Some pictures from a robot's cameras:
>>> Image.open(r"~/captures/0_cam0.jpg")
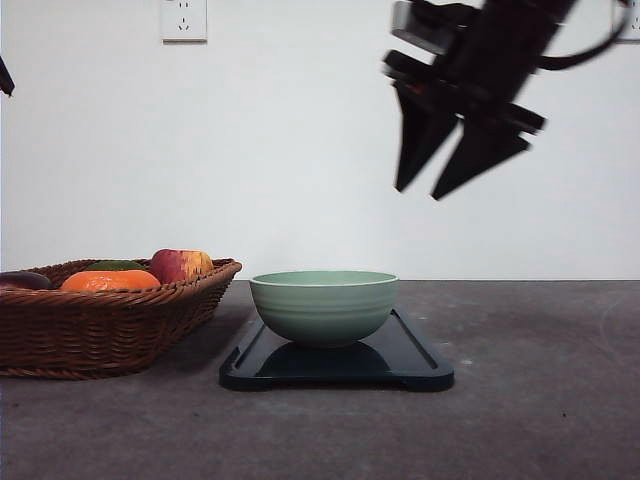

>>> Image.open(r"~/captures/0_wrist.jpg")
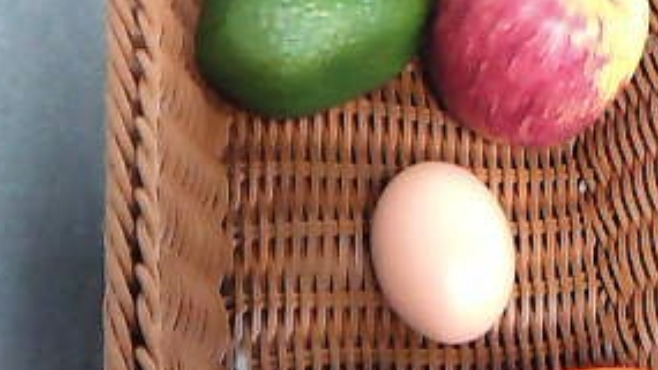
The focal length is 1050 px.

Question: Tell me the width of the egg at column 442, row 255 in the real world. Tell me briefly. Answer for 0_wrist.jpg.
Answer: Best guess: 4.4 cm.

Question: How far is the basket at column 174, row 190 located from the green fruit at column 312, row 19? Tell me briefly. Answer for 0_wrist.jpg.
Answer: It comes to 6.6 cm.

